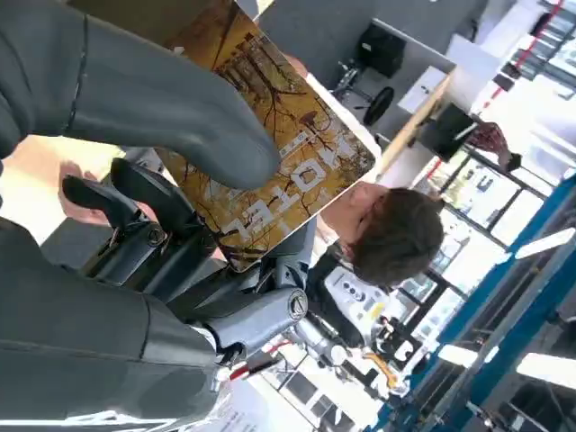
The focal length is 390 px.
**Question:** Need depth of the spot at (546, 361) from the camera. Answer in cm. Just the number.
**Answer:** 297.7

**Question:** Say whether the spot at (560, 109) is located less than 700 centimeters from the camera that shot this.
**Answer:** Yes

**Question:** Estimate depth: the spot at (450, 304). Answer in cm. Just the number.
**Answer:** 510.9

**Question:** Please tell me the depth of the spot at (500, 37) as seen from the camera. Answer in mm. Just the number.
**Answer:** 4714

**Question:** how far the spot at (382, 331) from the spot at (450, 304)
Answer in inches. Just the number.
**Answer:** 134.8

